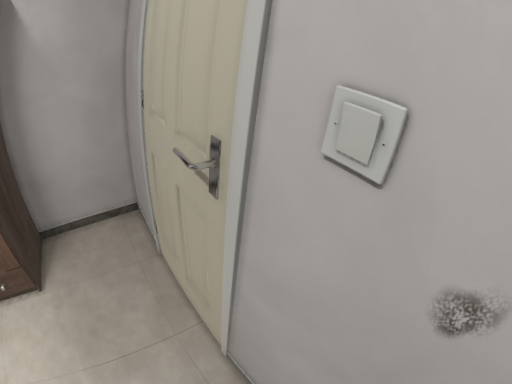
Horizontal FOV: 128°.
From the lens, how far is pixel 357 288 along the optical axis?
0.279 meters

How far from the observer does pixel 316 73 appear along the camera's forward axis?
248mm

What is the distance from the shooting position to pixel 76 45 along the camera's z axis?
0.920 m

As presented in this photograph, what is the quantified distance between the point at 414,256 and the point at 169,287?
1.390 m

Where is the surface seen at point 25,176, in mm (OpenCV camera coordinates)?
(-1660, -112, 1044)

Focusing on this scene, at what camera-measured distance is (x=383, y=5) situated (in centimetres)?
15.3

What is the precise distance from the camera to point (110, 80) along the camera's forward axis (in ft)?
3.965

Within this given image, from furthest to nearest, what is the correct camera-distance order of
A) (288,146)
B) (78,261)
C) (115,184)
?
1. (115,184)
2. (78,261)
3. (288,146)

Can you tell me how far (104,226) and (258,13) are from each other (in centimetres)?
191.3

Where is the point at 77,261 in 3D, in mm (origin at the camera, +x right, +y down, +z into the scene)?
(-1290, 502, 1246)

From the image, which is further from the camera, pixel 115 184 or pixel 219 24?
pixel 115 184

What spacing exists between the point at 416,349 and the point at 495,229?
20.0 cm

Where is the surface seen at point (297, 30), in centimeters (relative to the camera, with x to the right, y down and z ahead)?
(5.4, -21.2, 24.5)

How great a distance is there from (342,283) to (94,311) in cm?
141.4

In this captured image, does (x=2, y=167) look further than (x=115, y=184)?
No

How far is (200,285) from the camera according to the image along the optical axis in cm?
91.6

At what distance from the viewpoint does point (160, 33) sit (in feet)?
2.061

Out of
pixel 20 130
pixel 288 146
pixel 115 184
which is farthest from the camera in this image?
pixel 115 184

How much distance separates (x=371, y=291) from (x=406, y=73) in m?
0.266

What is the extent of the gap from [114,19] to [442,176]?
1768mm

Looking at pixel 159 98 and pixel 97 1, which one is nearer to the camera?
pixel 159 98

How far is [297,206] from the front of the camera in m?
0.336

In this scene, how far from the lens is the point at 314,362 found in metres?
0.400
